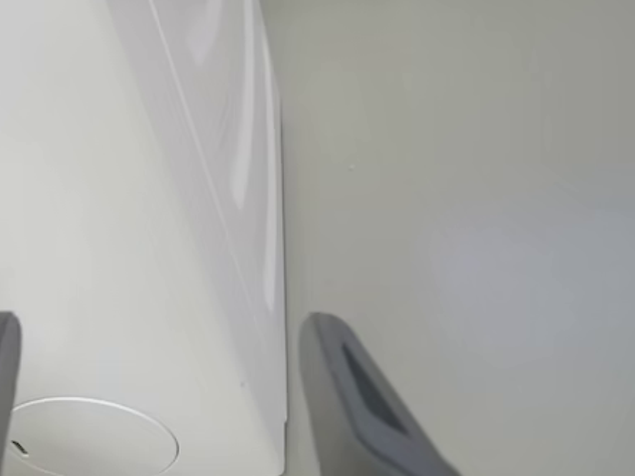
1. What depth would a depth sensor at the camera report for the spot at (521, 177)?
588mm.
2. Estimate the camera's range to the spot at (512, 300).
512mm.
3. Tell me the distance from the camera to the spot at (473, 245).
548mm.
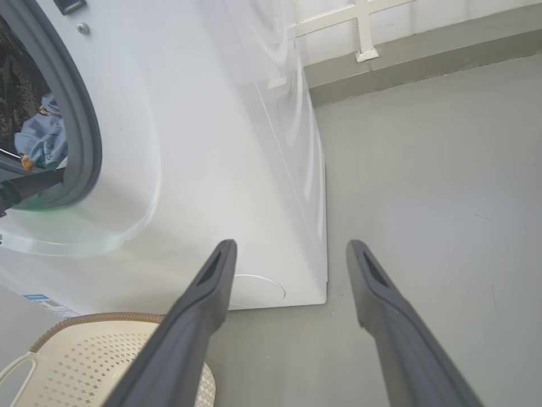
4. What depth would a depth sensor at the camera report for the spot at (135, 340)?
436mm.
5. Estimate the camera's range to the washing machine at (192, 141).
231mm.
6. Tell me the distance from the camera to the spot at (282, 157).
290mm.
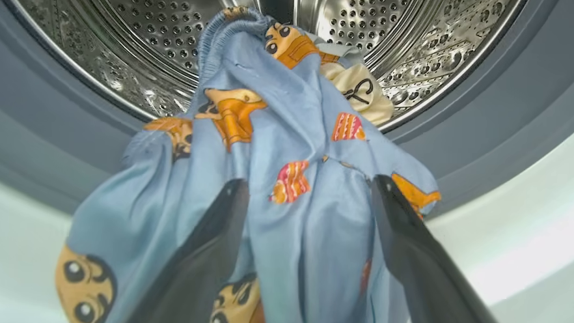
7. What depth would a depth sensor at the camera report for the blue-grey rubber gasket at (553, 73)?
138mm.
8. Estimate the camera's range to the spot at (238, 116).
141mm.
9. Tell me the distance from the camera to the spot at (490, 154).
147mm.
